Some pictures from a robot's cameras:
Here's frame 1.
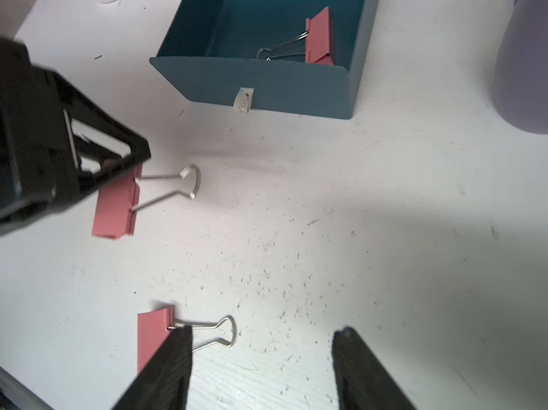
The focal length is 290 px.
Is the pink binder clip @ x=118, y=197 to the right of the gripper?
No.
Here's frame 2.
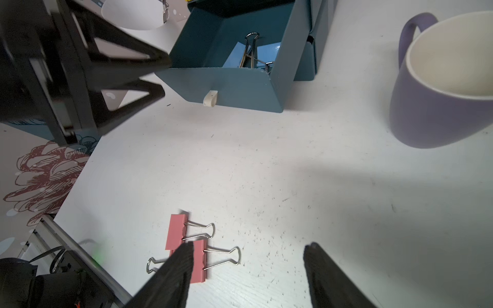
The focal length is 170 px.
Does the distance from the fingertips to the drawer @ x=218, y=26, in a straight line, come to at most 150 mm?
No.
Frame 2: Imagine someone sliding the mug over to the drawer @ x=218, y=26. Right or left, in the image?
left
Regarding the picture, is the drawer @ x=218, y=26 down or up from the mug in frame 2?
up
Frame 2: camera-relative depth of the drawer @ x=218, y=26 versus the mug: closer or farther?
farther
